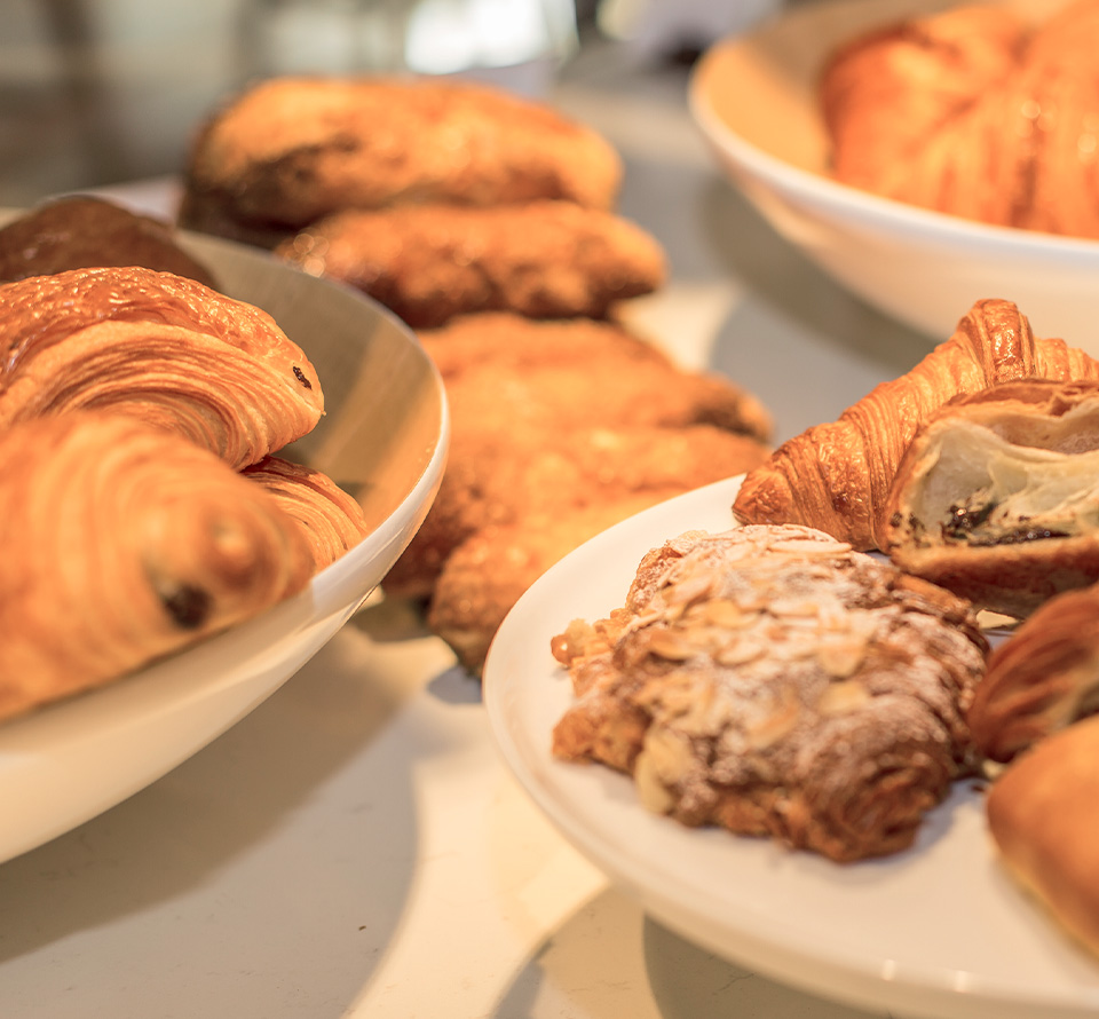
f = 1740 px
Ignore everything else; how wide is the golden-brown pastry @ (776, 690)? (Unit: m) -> 0.115
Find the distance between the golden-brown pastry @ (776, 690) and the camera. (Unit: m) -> 0.484
